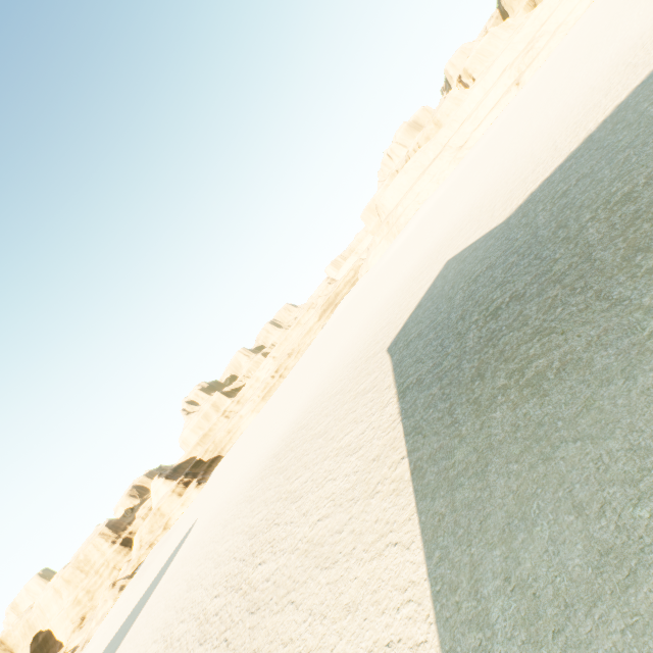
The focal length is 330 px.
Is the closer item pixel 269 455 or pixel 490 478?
pixel 490 478

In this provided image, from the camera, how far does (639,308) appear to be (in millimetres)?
5066

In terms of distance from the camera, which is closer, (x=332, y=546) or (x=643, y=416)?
(x=643, y=416)

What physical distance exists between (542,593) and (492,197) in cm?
2115

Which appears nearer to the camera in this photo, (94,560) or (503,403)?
(503,403)

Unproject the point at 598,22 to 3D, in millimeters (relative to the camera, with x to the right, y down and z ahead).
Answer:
(28524, -31842, 34250)

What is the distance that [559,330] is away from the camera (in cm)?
632

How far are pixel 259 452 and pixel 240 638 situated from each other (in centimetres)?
2306

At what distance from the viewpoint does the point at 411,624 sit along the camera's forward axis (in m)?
4.70

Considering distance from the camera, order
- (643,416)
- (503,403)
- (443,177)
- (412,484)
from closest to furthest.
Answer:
(643,416) → (503,403) → (412,484) → (443,177)

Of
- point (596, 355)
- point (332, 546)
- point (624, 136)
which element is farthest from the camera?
point (624, 136)

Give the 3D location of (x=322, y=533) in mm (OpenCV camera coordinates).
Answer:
(-98, 5661, 8945)

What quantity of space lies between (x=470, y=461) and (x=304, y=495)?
8.21m

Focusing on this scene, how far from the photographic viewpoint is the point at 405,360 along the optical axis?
42.4ft

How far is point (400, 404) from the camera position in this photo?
10414 millimetres

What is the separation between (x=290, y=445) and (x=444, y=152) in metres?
75.3

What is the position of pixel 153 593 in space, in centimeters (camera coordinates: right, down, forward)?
(-1474, 2274, 2783)

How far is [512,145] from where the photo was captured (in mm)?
27203

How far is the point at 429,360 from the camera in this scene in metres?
10.9

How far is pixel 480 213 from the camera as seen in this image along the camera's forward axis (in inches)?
780

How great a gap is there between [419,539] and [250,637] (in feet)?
20.5

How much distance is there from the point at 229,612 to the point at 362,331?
2045 centimetres

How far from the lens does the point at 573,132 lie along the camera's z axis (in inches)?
576
